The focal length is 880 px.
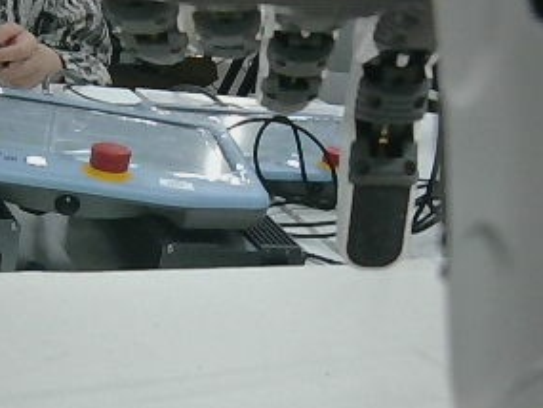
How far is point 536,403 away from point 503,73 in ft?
0.088

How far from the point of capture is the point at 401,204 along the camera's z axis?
21.2 centimetres

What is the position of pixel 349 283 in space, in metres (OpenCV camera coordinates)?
(0.046, 0.047, 0.525)

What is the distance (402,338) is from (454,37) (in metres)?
0.406

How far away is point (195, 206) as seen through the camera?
1.948ft

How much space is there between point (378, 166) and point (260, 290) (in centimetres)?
28.8

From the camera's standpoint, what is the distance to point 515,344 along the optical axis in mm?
73

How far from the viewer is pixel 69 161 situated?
1.952 feet

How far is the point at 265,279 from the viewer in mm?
502

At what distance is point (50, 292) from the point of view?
0.432 meters

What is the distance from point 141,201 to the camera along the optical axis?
1.902 ft

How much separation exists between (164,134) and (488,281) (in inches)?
25.26

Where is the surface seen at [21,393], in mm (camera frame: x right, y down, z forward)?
(-101, 77, 351)

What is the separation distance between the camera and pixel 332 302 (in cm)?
49.7

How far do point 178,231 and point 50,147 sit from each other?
10.8cm

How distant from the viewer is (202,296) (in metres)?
0.466

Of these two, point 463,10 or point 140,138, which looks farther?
point 140,138

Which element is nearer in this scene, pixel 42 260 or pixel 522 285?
pixel 522 285

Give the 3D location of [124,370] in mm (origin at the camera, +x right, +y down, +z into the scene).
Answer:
(-65, 74, 385)

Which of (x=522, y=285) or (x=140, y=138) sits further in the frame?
(x=140, y=138)

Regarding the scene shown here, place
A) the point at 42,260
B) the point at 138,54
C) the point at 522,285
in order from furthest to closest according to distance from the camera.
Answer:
the point at 42,260 → the point at 138,54 → the point at 522,285

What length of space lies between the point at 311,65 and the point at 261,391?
224 mm

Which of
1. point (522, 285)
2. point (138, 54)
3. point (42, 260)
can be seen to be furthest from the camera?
point (42, 260)
